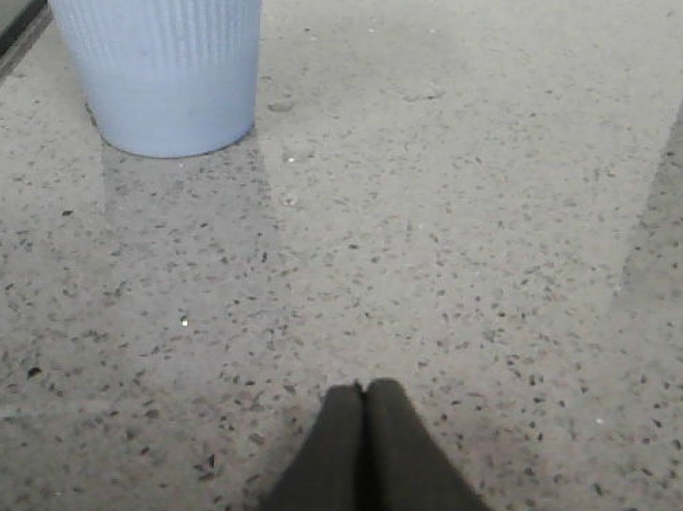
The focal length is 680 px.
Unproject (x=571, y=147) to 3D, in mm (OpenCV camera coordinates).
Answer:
(86, -40, 251)

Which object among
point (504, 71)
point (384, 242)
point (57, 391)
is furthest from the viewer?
point (504, 71)

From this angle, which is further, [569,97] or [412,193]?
[569,97]

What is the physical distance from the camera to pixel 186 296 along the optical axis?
0.605ft

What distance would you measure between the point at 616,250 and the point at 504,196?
0.133 feet

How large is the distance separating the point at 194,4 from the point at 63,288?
0.091 meters

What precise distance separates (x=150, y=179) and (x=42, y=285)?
56mm

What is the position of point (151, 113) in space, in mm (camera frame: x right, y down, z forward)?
(-62, -47, 228)

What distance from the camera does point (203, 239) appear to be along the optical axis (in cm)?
20.4

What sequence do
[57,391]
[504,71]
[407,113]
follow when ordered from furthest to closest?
[504,71]
[407,113]
[57,391]

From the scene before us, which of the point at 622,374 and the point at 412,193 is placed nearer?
the point at 622,374

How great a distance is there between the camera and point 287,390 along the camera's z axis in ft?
0.524

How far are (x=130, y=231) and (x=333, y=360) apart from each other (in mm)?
80

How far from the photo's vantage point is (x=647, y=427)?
0.152 metres

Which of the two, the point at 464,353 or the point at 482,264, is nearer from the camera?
the point at 464,353

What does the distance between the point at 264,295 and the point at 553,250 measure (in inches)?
3.40

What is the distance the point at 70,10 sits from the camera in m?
0.210

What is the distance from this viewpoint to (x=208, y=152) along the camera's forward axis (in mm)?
244

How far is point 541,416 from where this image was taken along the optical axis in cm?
15.4

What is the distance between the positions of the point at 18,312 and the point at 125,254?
0.103 ft

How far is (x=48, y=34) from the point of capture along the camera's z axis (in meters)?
0.325

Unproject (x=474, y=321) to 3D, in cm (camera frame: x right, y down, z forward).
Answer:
(3.5, 1.7, 17.8)

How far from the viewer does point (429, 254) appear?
0.200 meters
